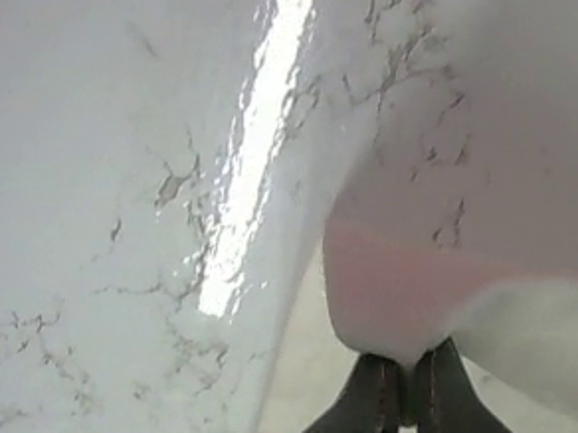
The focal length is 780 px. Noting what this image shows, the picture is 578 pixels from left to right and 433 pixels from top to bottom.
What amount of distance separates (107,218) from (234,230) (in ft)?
0.121

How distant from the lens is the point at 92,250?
240mm

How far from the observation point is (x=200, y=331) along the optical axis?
24.3 cm

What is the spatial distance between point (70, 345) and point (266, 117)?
0.320ft

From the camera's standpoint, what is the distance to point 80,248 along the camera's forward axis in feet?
0.788

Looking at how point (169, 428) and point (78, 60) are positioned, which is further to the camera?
point (169, 428)

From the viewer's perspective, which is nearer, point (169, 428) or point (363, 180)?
point (363, 180)

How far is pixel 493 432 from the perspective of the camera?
0.093 meters

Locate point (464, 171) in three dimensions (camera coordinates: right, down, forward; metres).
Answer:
(0.048, -0.013, 0.211)

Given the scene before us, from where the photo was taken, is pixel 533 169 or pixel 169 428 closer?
pixel 533 169

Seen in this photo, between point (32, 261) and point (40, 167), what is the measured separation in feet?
0.099

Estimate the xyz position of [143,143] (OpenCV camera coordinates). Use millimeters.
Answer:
(-39, -20, 226)

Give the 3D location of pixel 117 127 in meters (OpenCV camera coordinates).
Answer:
(-0.046, -0.024, 0.225)

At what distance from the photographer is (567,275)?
0.217 meters

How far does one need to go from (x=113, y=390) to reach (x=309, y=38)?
12.8cm

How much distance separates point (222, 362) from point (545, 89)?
127 millimetres

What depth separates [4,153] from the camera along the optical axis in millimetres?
234

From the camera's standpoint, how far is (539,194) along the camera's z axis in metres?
0.210

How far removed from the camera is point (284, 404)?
0.810ft

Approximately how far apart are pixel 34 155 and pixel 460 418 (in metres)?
0.169

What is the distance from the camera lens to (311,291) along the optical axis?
232mm
